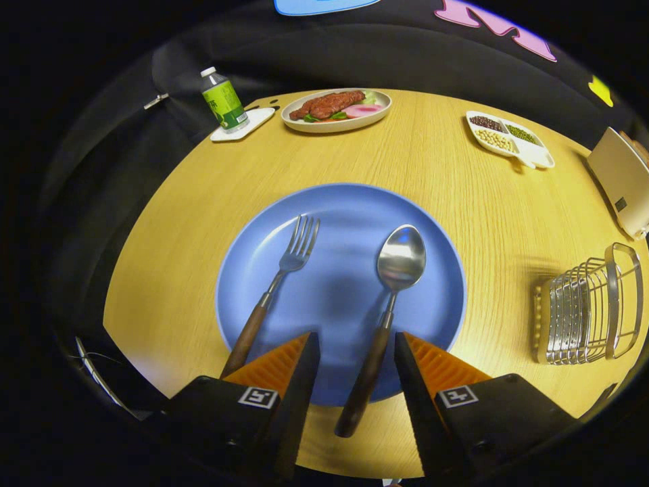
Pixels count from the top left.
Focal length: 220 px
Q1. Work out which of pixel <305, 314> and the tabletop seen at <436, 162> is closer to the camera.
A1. Pixel <305, 314> sits closer.

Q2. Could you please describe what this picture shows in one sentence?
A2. A gripper with black and orange fingers reaches over a wooden table set with a fork and a spoon on a blue plate, with a dish of food, a small bottle, a divided dish and a wire rack around it.

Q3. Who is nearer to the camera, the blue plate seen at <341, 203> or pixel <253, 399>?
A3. Pixel <253, 399> is nearer the lens.

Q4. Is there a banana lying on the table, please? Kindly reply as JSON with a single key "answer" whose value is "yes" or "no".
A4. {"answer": "no"}

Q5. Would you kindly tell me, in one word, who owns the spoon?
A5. Unknown

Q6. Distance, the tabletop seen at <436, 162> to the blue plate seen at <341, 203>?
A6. About 0.142 m apart.

